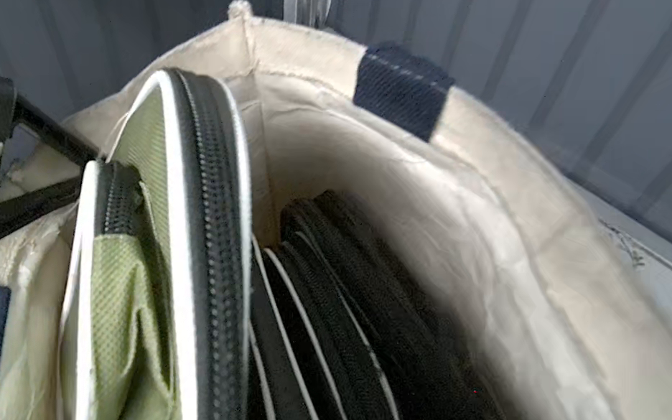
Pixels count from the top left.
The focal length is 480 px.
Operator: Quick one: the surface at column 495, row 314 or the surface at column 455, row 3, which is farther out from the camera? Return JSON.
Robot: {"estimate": "surface at column 455, row 3"}
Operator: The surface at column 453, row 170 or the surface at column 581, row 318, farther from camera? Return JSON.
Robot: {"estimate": "surface at column 453, row 170"}
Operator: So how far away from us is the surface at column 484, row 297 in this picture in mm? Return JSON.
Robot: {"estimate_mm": 199}
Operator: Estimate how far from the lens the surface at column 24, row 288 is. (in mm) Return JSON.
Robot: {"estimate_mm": 173}
